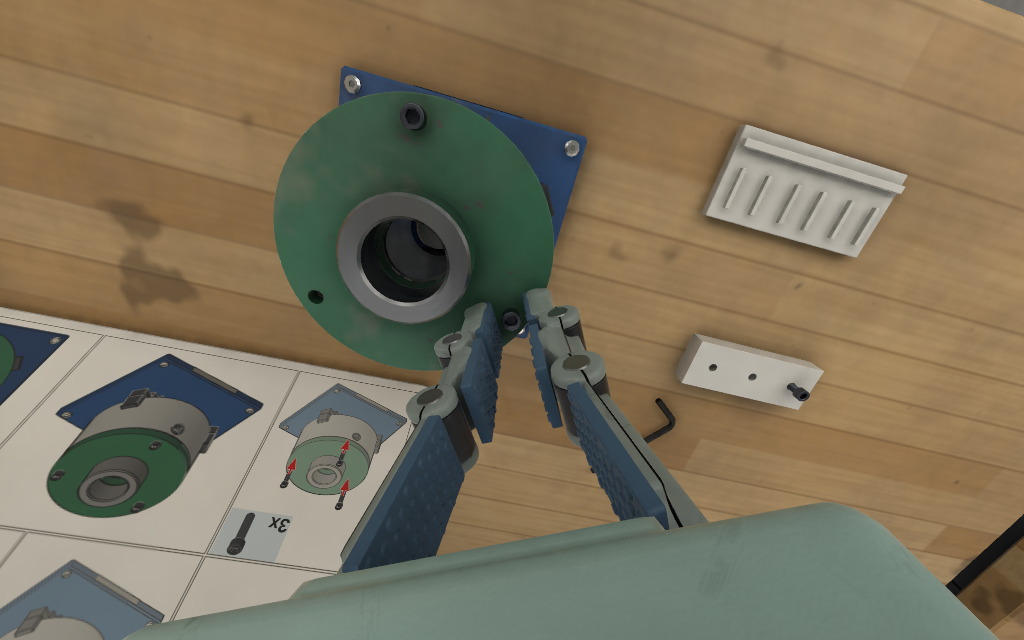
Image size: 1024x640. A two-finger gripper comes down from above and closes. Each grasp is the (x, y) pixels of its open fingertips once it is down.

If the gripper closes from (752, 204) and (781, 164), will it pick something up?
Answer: No

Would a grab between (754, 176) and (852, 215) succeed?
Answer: No

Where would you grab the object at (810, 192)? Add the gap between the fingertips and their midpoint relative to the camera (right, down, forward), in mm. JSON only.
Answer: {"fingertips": [[770, 249], [832, 132]], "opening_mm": 82, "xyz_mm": [205, -89, 269]}

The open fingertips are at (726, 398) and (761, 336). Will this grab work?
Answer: Yes

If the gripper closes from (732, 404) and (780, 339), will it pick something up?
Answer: Yes

